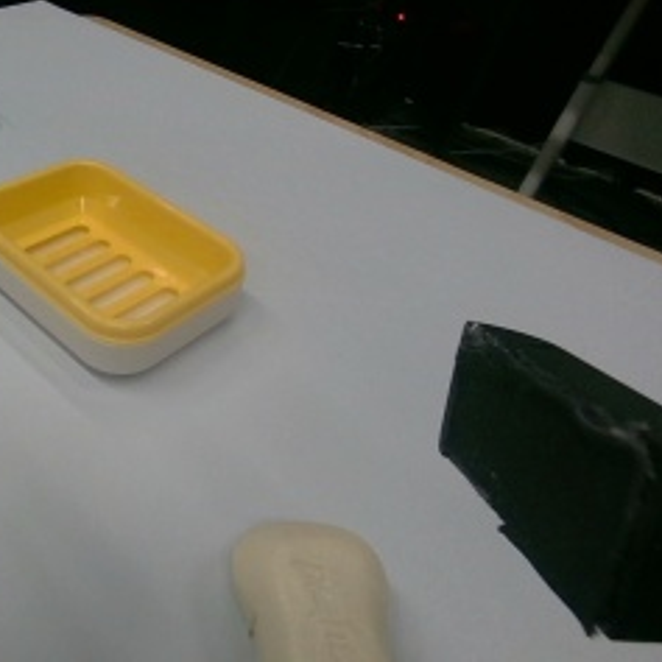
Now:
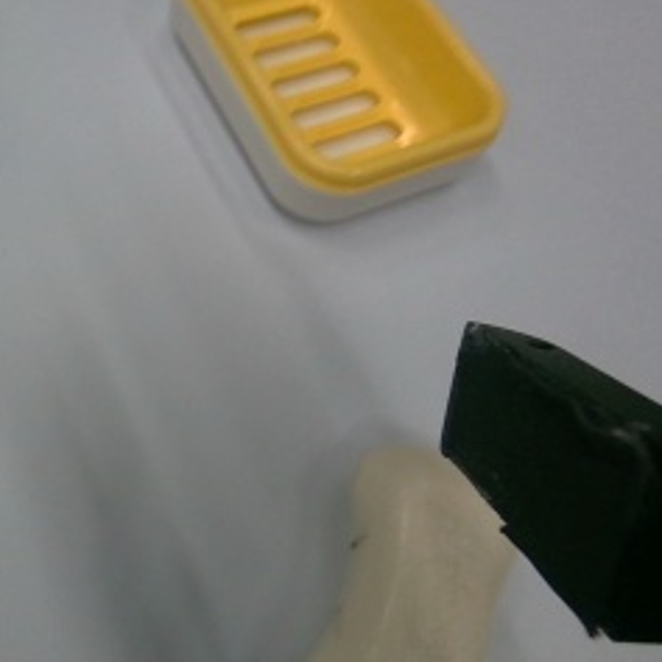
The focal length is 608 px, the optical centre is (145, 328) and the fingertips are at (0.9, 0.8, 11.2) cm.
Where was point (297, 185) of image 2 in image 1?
[105, 347]
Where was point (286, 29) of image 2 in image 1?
[66, 244]
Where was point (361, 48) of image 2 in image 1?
[128, 244]
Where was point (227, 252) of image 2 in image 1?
[65, 421]
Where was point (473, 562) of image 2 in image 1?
[351, 602]
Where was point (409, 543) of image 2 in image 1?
[290, 602]
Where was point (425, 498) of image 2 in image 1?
[290, 559]
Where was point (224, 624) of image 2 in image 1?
out of view
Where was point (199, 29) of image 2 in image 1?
out of view
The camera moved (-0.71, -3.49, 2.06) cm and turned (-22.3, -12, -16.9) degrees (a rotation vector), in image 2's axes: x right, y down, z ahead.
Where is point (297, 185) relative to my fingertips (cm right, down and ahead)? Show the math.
Same point in image 1: (105, 347)
Lens distortion: small
Without the rotation = (105, 347) rotated by (22.3, 12, 16.9) degrees = (267, 109)
Shift in y = 109 − 185 = -76 px
Pixels from centre = 109 − 328 = -219 px
Depth = (focal length × move down − pixels from centre × move ahead) ÷ shift = (608 × (-3.49) − (-219) × 2.06) ÷ (-76) = (-2121.92 − (-451.14)) ÷ (-76) = -1670.78 ÷ (-76) = 22.0 cm
Right of the camera = (x − centre x) × depth ÷ focal length = (297 − 145) × 22.0 ÷ 608 = 5.5 cm
Down from the camera = (y − centre y) × depth ÷ focal length = (185 − 328) × 22.0 ÷ 608 = -5.2 cm
Offset = (right, down, depth) − fingertips = (5.5, -5.2, 22.0) − (0.9, 0.8, 11.2) = (4.6, -6.0, 10.8) cm
If I closed now, would that point be between the fingertips? no
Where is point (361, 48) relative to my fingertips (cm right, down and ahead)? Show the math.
Same point in image 1: (128, 244)
Lens distortion: small
Without the rotation = (128, 244) rotated by (22.3, 12, 16.9) degrees = (332, -8)
Shift in y = -8 − 48 = -56 px
Pixels from centre = -8 − 328 = -336 px
Depth = (focal length × move down − pixels from centre × move ahead) ÷ shift = (608 × (-3.49) − (-336) × 2.06) ÷ (-56) = (-2121.92 − (-692.16)) ÷ (-56) = -1429.76 ÷ (-56) = 25.5 cm
Right of the camera = (x − centre x) × depth ÷ focal length = (361 − 145) × 25.5 ÷ 608 = 9.1 cm
Down from the camera = (y − centre y) × depth ÷ focal length = (48 − 328) × 25.5 ÷ 608 = -11.7 cm
Offset = (right, down, depth) − fingertips = (9.1, -11.7, 25.5) − (0.9, 0.8, 11.2) = (8.2, -12.5, 14.3) cm
If I closed now, would that point be between the fingertips? no
